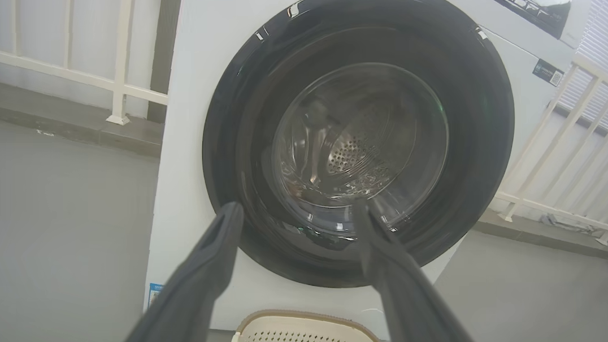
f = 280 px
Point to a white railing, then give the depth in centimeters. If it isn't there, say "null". [124, 46], 100.1 cm
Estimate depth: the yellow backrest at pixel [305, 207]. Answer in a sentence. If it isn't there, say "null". null
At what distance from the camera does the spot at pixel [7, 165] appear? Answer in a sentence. The spot at pixel [7, 165] sits about 79.8 cm away.
